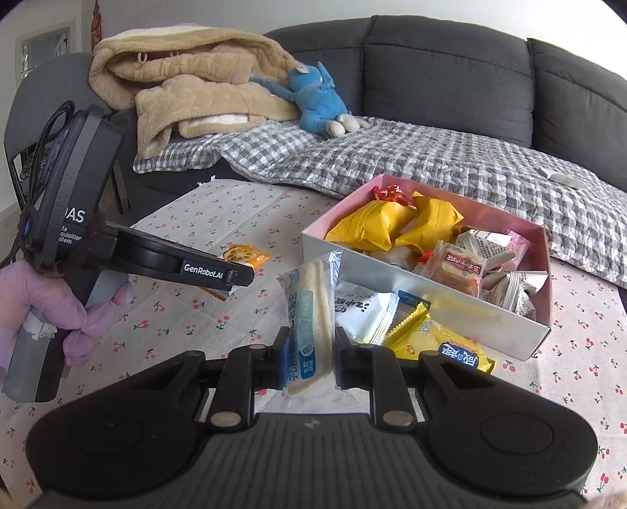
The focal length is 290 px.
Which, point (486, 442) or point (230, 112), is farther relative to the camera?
point (230, 112)

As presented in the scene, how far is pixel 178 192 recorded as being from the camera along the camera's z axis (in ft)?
2.441

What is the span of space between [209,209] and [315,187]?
0.183 m

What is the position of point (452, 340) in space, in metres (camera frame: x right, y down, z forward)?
(0.108, 0.057, 0.201)

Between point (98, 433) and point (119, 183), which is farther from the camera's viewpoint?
point (119, 183)

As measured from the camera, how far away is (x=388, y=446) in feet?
0.156

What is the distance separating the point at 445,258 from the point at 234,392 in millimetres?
217

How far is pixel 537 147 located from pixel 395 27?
624 millimetres

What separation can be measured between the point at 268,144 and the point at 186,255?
533 millimetres

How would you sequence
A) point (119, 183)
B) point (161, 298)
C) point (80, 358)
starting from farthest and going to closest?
point (119, 183) → point (161, 298) → point (80, 358)

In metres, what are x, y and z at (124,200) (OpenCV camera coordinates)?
(-0.970, -0.343, 1.269)

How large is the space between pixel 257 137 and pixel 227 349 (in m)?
0.517

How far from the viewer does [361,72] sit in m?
0.823

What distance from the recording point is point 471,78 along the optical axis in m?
0.645

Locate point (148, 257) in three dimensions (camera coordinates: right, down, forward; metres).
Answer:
(-0.080, -0.005, 0.128)

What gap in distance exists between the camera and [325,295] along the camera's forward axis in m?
0.144

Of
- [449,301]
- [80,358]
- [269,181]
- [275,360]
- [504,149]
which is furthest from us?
[504,149]

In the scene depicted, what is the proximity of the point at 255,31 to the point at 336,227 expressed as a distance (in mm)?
1395

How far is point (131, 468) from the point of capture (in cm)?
3.6

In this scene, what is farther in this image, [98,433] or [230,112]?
[230,112]

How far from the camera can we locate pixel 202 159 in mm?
632

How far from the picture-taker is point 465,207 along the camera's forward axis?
1.160 ft

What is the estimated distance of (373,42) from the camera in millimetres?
768
